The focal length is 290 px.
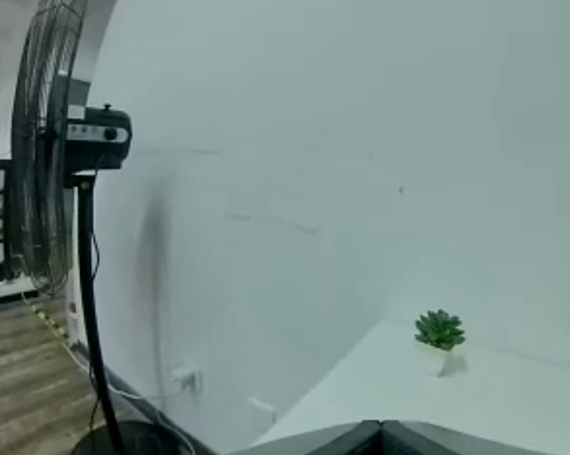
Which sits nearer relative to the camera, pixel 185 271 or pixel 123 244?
pixel 185 271

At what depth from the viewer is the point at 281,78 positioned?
2.219ft

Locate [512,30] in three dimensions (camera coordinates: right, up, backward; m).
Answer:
(0.378, 0.389, -0.394)

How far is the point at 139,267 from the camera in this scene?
99.7cm

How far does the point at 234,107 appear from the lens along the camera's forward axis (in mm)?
755

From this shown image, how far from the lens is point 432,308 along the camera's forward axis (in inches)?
18.41

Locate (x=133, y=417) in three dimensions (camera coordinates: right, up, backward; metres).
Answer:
(-0.675, -0.738, -1.067)

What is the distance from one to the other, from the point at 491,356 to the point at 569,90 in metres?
0.493

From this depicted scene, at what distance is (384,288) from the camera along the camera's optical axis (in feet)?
1.718

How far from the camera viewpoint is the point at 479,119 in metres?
0.432

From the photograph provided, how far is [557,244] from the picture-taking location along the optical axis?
1.138ft

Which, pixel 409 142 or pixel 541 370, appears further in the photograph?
pixel 409 142

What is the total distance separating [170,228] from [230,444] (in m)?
0.673

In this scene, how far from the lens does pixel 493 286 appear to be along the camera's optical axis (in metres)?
0.408

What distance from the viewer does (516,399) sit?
255 millimetres

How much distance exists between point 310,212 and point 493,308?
0.405 metres

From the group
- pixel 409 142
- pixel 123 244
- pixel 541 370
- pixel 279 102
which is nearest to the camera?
pixel 541 370

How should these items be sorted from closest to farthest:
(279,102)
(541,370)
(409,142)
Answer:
1. (541,370)
2. (409,142)
3. (279,102)

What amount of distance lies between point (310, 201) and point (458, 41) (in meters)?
0.428

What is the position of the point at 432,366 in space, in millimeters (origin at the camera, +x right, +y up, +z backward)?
(186, -181, -319)

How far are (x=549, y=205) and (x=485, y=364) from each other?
0.291 m

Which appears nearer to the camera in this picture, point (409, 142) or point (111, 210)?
point (409, 142)

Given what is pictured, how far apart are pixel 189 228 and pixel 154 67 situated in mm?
600
